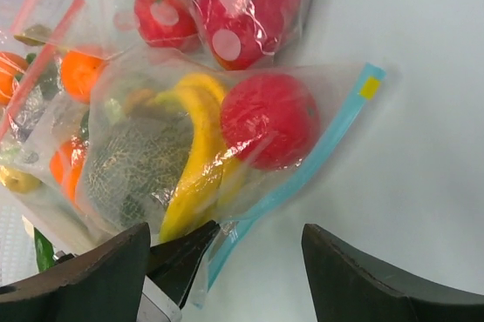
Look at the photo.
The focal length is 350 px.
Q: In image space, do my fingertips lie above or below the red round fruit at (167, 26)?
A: In the photo, the fingertips are below the red round fruit at (167, 26).
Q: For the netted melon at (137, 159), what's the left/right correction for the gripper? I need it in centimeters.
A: About 8.2 cm left, I think.
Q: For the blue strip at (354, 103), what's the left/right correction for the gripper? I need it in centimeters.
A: About 9.5 cm right, I think.
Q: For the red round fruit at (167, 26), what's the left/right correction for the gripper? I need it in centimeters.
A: About 6.3 cm left, I think.
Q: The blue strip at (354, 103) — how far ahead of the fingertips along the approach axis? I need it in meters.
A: 0.133 m along the approach axis.
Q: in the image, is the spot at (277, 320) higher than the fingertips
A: No.
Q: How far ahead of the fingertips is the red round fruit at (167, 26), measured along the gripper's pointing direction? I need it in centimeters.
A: 24.5 cm from the fingertips.
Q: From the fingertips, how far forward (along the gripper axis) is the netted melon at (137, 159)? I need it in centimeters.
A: Estimated 11.9 cm.
